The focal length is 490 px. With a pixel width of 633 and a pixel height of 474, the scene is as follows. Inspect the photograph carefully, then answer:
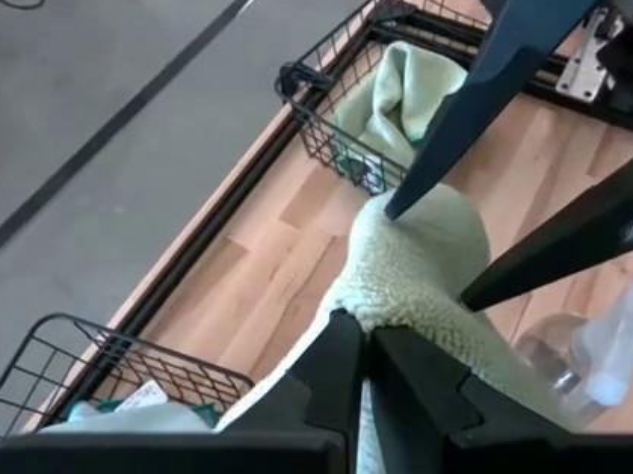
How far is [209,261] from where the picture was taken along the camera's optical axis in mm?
596

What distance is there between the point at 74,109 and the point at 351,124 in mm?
1661

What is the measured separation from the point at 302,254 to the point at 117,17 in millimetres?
2057

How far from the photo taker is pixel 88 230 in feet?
5.368

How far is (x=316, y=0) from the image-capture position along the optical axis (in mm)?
2135

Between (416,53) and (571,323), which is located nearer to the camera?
(571,323)

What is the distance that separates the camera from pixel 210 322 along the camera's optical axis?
1.829 ft

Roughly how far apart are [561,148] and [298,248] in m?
0.371

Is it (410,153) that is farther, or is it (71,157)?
(71,157)

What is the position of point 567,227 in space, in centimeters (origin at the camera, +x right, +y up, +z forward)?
(6.1, 0.2, 11.8)

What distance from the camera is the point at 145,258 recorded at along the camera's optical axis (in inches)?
61.34

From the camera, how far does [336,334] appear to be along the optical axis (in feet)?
0.295

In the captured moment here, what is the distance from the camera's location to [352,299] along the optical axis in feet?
0.334

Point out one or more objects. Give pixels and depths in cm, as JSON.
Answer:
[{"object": "green towel", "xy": [414, 92], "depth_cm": 59.4}]

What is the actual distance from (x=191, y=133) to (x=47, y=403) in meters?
1.422

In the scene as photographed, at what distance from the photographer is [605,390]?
256mm

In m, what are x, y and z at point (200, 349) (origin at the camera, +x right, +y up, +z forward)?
(-0.130, -0.126, 0.543)

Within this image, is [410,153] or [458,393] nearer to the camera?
[458,393]
